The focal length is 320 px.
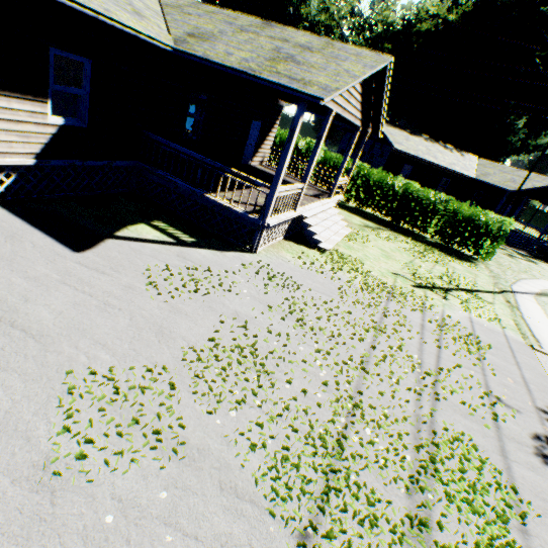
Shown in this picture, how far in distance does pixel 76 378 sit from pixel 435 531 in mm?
5061

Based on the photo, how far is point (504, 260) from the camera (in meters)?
22.6

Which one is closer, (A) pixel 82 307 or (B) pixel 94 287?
(A) pixel 82 307

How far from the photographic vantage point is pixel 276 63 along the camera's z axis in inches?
342

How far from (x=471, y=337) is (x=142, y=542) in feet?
32.3

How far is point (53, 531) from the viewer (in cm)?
293

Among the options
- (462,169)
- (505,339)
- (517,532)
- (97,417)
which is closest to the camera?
(97,417)

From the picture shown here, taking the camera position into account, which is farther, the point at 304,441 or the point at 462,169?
the point at 462,169

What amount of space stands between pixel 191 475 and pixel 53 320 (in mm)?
3286

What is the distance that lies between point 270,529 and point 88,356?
10.9ft

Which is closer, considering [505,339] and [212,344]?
[212,344]

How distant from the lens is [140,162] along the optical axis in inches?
419

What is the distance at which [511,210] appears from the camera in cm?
3756

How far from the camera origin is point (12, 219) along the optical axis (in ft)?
23.5

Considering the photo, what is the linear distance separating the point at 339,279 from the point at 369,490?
21.5ft

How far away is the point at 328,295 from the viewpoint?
904 cm

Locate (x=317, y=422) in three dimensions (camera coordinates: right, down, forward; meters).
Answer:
(0.68, 2.31, 5.05)

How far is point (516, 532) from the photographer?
4.53 meters

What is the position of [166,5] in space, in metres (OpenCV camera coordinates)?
(-3.99, -9.91, 11.88)

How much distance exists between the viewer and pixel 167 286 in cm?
688

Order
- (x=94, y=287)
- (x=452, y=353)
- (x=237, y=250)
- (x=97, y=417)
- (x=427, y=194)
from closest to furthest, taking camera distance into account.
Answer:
(x=97, y=417) < (x=94, y=287) < (x=452, y=353) < (x=237, y=250) < (x=427, y=194)

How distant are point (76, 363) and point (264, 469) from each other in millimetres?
2961

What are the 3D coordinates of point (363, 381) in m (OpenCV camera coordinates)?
(1.72, 2.08, 6.28)
